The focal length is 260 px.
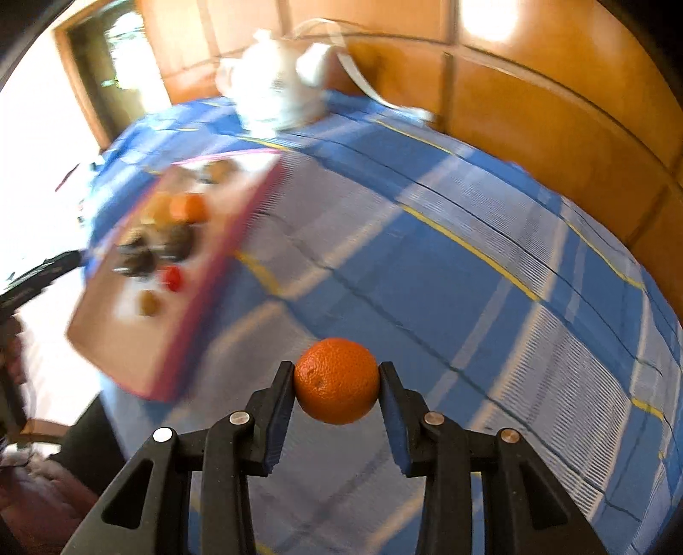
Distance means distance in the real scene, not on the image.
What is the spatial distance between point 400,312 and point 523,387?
12.0 centimetres

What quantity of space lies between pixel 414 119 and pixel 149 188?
0.474 meters

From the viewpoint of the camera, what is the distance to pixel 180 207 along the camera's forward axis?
0.236 m

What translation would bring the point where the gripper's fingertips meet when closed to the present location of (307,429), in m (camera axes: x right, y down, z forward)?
(-0.020, 0.051, 0.030)

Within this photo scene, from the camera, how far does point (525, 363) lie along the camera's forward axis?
165mm

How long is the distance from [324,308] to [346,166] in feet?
0.630

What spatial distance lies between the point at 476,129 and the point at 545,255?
0.248m

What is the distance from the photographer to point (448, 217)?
244 mm

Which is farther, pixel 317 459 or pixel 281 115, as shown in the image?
pixel 281 115

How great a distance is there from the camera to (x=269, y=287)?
0.671 ft

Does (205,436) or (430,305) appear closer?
(205,436)

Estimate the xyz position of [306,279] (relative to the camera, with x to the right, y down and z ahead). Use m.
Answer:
(-0.025, -0.016, 0.219)

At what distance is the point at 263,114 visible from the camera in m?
0.331

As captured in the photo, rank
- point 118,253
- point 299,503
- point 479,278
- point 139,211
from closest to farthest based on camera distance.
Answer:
point 299,503 < point 479,278 < point 118,253 < point 139,211

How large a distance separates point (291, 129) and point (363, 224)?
0.259 m

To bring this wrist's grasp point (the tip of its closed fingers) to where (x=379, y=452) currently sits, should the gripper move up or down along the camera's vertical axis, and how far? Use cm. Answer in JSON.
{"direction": "down", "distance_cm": 6.3}

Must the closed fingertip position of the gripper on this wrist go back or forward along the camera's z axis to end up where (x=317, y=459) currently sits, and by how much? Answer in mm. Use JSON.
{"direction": "forward", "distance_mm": 19}

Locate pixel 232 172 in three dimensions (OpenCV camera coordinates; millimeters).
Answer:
(-142, -174, 312)

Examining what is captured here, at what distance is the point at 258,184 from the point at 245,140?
21.1 centimetres

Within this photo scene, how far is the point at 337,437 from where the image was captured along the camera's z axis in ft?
0.510

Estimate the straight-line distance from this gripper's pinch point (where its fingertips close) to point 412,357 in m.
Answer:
0.074

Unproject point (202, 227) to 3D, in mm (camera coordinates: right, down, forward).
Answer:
(-150, -80, 261)

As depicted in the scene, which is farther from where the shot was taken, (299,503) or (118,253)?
(118,253)

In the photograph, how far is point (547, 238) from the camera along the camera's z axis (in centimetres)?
22.2

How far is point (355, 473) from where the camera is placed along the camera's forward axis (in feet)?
0.465

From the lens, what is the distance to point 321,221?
0.250 metres

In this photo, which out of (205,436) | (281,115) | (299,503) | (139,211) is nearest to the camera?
(205,436)
